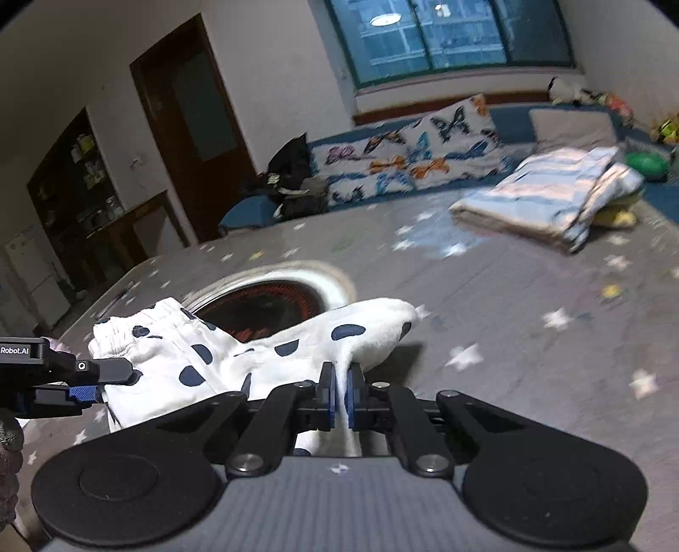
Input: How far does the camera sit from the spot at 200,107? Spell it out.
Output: Two hundred nineteen centimetres.
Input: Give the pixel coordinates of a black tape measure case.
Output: Not in frame.
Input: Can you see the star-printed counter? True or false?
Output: True.
